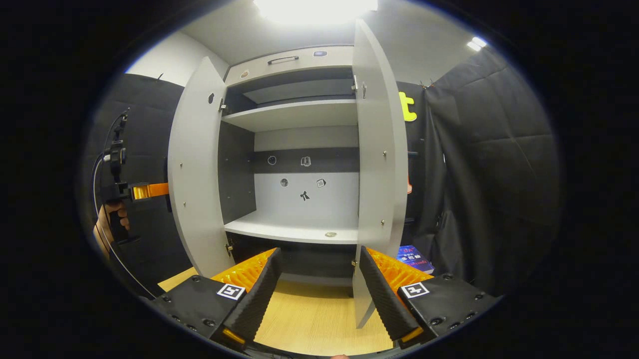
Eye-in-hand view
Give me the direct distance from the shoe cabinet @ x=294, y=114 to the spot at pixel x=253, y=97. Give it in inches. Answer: 12.0
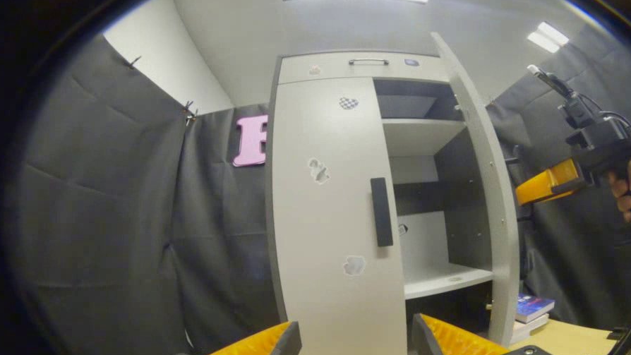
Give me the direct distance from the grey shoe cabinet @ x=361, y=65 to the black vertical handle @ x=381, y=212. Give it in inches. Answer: 19.5
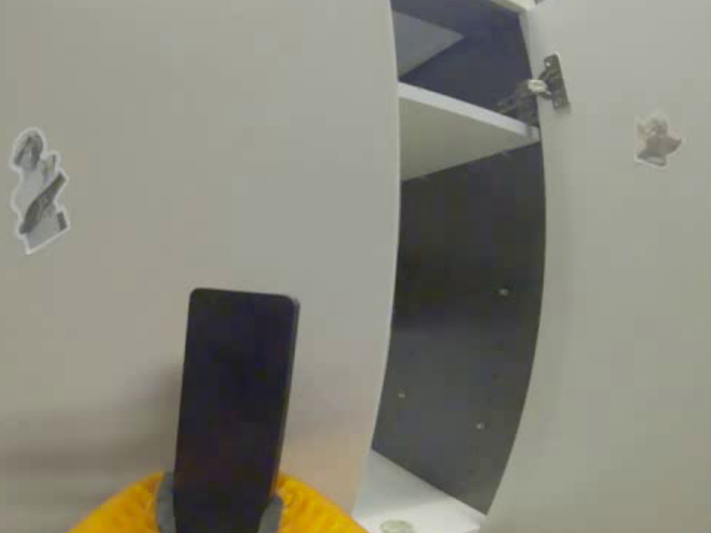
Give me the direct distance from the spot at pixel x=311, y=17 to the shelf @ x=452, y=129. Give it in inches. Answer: 10.1
